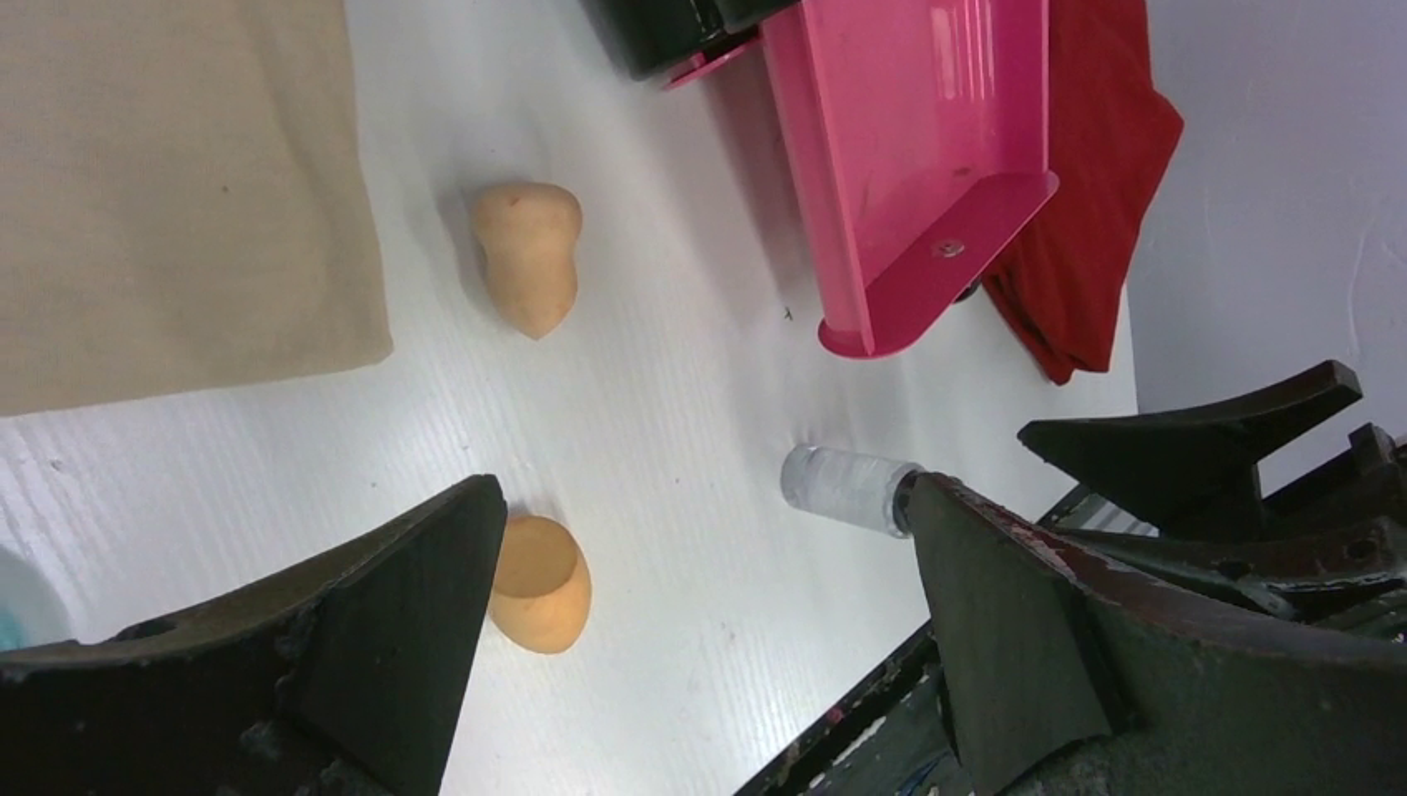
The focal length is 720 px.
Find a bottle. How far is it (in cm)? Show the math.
Position in the image: (842, 485)
Edges: (842, 521), (855, 453)
Apparent size = √((855 − 842)² + (521 − 453)²) = 69 px
Real size ≈ 3.3 cm
Distance from the camera = focal length × real size ÷ apparent size = 720 × 3.3 ÷ 69 = 34.4 cm
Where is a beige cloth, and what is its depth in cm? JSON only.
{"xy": [193, 257], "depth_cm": 20.1}
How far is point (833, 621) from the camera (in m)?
0.407
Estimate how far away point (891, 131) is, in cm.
32.9
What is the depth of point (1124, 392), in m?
0.616
